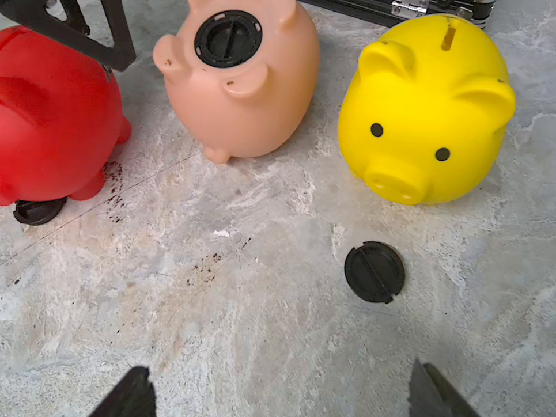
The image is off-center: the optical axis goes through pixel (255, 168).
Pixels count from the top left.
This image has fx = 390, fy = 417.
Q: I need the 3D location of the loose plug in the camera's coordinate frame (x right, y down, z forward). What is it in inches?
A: 2.7, 2.6, 9.9
